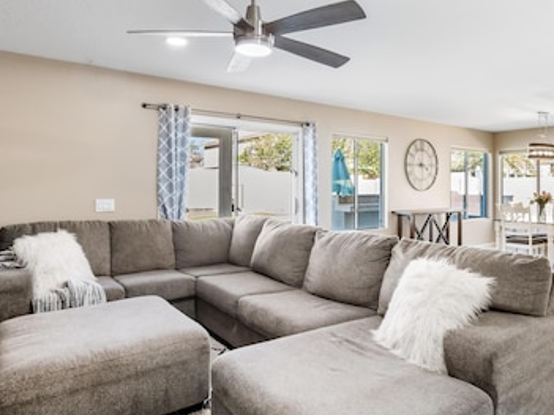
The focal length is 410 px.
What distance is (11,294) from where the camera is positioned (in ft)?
9.43

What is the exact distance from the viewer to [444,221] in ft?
23.3

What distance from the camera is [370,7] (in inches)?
104

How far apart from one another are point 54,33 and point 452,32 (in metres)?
3.08

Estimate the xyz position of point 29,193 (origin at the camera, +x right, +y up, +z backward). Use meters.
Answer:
(-2.20, 0.14, -3.90)

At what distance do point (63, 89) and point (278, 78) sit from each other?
81.9 inches

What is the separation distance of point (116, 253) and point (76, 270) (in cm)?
70

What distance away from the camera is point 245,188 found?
528 centimetres

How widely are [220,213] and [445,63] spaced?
306cm

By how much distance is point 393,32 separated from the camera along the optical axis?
10.0 feet

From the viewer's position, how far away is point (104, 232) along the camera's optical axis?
153 inches

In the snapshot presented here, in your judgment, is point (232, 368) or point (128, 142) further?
point (128, 142)

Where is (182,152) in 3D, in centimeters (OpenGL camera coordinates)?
(-100, 61, -454)

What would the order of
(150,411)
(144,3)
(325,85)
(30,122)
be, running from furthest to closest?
(325,85), (30,122), (144,3), (150,411)

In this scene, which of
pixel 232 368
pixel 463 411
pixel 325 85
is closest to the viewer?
pixel 463 411

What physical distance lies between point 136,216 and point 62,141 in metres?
0.99

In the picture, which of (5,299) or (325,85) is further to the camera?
(325,85)

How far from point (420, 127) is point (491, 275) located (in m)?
5.45

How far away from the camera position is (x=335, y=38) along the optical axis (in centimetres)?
323

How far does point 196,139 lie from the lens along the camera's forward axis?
16.4ft

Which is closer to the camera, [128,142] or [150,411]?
[150,411]

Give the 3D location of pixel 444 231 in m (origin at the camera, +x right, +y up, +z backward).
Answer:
(3.02, -0.42, -7.06)

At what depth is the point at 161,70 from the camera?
4.25 metres
